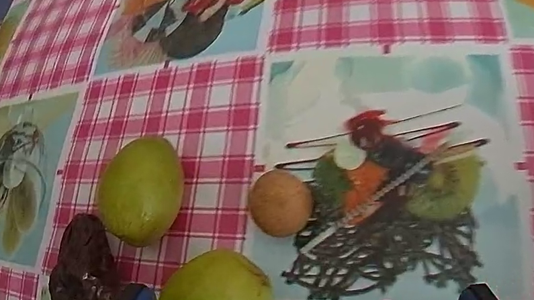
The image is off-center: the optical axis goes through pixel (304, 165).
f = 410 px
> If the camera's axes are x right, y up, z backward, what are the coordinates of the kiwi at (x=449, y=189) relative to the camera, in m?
(0.061, -0.005, -0.166)
